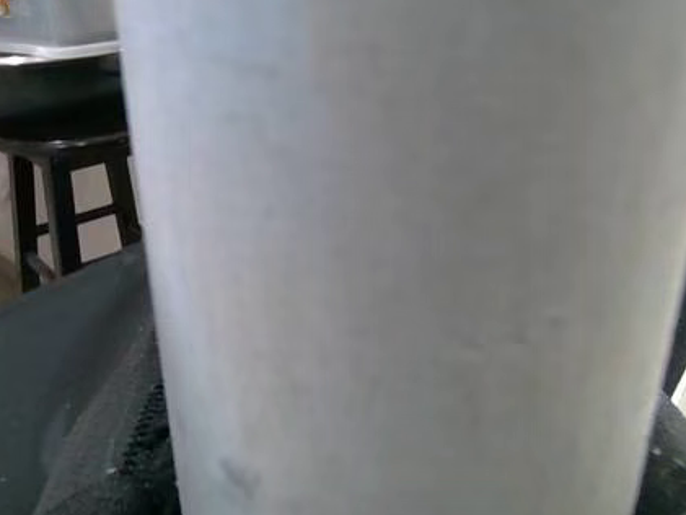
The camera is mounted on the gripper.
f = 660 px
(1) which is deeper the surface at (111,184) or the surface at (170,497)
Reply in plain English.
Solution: The surface at (111,184) is the more distant one.
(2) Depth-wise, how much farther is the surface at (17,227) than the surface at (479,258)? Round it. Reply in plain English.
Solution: 37 in behind.
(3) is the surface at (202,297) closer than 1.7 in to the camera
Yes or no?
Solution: No
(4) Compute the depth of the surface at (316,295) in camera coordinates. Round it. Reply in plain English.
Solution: I'd estimate 2 in.
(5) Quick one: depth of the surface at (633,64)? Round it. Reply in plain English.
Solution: Somewhere near 2 in.
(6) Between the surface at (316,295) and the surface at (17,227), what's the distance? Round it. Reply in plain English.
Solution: Close to 42 in.
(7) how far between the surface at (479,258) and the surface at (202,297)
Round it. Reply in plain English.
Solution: My estimate is 1 in.
